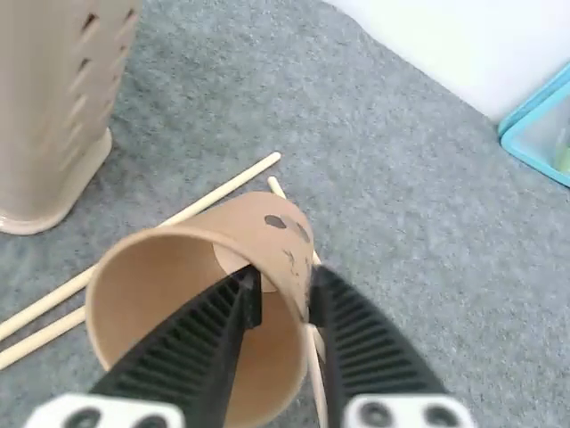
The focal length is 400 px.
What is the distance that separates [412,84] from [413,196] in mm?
121

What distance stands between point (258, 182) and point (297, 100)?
80mm

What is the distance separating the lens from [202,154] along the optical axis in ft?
0.767

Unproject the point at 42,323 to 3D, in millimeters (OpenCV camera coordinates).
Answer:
(-99, 47, 169)

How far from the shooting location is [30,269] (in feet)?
0.569

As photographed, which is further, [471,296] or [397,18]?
[397,18]

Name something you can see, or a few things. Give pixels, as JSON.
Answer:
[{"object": "paper cup", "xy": [168, 294]}]

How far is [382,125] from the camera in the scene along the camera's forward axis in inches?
12.83

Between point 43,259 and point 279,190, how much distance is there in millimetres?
127

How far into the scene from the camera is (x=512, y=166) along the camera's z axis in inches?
16.07

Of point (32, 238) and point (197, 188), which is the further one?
point (197, 188)

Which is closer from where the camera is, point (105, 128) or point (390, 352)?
point (390, 352)

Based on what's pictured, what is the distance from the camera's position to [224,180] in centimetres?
23.5

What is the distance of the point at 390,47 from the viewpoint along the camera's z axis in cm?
37.9

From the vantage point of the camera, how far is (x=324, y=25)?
13.32 inches

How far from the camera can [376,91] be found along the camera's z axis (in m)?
0.339

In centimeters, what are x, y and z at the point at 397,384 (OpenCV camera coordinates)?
(2.4, 3.6, 8.3)

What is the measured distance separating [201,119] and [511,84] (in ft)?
1.054
